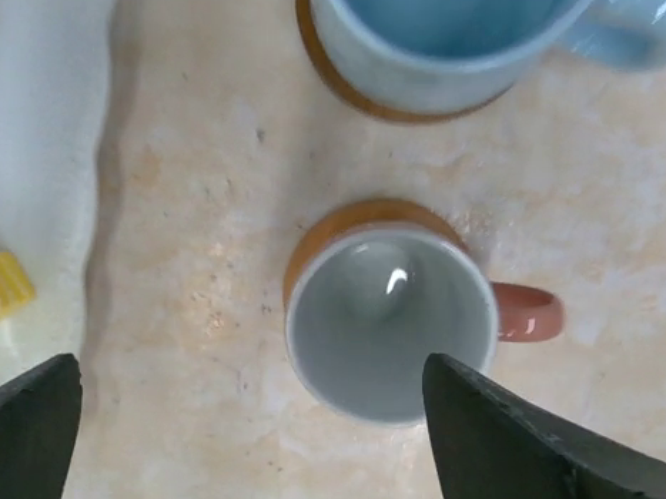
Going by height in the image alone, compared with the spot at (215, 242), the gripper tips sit lower.
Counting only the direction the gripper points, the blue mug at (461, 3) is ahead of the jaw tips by 183 mm.
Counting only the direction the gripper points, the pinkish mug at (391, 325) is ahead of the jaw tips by 90 mm.
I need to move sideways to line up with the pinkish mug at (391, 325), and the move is 62 mm to the right.
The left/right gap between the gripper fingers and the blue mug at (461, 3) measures 88 mm to the right.
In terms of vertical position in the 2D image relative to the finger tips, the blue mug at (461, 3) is further up.
